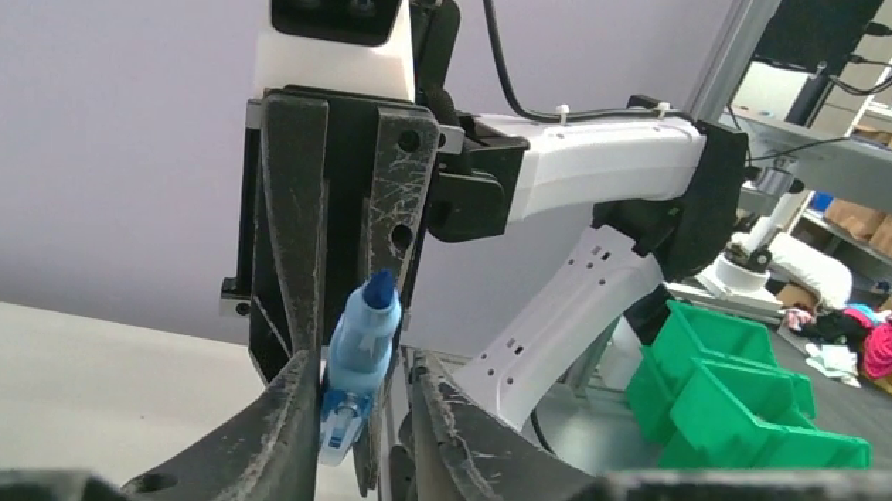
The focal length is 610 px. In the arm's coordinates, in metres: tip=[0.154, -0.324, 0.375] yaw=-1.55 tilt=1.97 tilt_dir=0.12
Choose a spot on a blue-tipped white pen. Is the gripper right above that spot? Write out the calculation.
Blue-tipped white pen: at (358, 348)
Going straight down, the gripper lands at: (355, 405)
Error right in the image: about -0.004 m
Error up in the image: about -0.018 m (measured in the arm's xy plane; from this camera angle, the point appears above the landing spot)
Image right, in the arm's axes = (cos(yaw), sin(yaw)) = (cos(-1.55), sin(-1.55)) = (0.021, -1.000)
Image up, in the arm's axes = (-sin(yaw), cos(yaw)) = (1.000, 0.021)
Move = error right * image right + error up * image up = -0.004 * (0.021, -1.000) + (-0.018) * (1.000, 0.021) = (-0.018, 0.004) m
Goal = tip + move = (0.154, -0.324) + (-0.018, 0.004) = (0.136, -0.320) m
Distance to move = sqrt((-0.018)^2 + 0.004^2) = 0.018 m
Lined up (within 0.02 m)? 0.018 < 0.02, so yes
